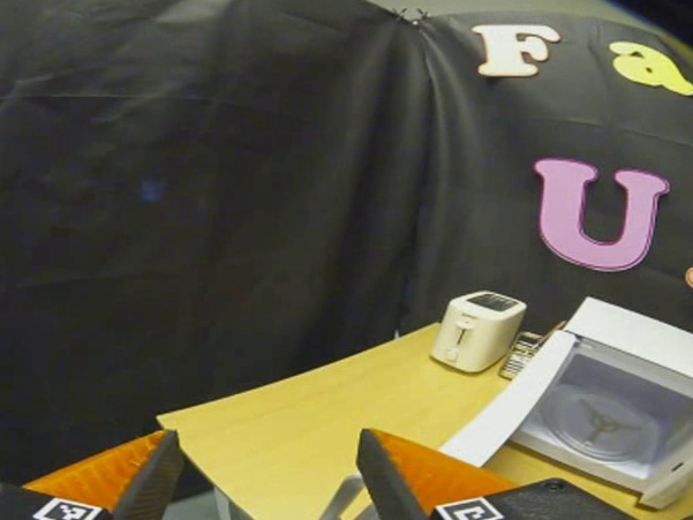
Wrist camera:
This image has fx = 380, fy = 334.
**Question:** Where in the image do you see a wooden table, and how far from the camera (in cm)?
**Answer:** <295, 432>, 44.4 cm

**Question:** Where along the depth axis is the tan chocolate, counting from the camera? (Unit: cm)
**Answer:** Not in this picture

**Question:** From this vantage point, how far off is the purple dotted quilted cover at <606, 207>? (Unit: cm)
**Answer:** Not found

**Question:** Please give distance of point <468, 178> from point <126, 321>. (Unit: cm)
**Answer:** 85.4

